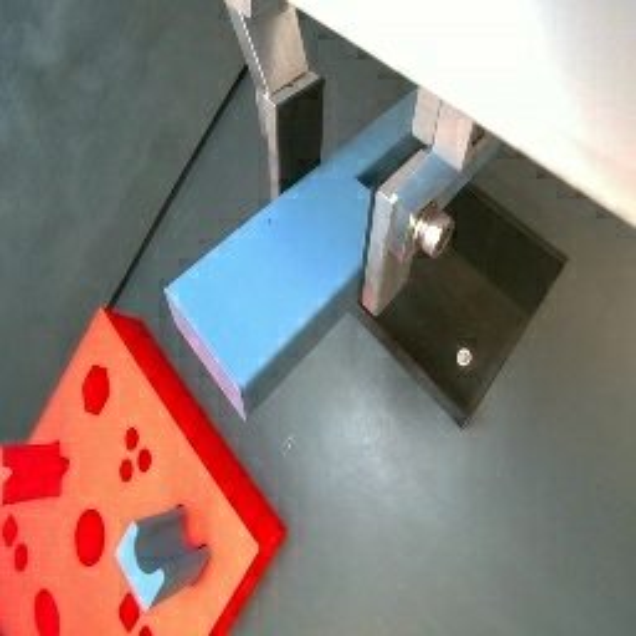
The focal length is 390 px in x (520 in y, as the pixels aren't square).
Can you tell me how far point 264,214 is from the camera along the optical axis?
14.8cm

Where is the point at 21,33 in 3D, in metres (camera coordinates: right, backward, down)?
(-0.255, -0.341, -0.190)

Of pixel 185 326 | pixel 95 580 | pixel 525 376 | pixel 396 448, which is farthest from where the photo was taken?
pixel 95 580

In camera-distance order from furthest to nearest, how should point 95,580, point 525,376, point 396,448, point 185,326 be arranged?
1. point 95,580
2. point 396,448
3. point 525,376
4. point 185,326

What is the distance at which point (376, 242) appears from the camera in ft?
0.41

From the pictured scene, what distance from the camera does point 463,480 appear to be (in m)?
0.28

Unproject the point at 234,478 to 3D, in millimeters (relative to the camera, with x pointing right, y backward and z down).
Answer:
(-63, -325, 99)

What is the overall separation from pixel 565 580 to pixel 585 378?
3.97 inches

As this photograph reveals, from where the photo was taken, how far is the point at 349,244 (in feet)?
0.47

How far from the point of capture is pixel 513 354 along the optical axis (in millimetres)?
282

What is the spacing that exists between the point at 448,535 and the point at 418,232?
225 mm

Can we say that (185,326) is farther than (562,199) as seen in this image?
No

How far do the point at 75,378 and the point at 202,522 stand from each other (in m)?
0.17

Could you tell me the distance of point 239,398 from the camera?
4.74 inches

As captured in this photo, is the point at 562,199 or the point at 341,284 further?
the point at 562,199

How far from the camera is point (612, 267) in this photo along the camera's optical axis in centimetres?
26.7

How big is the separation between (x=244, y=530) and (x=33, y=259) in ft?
0.99

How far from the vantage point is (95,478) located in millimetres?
342

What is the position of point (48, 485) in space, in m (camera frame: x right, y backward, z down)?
(-0.233, -0.342, 0.110)

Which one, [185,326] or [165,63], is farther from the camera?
[165,63]

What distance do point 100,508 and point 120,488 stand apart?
25 millimetres

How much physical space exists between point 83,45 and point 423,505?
1.379ft

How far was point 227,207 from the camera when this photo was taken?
39.2cm
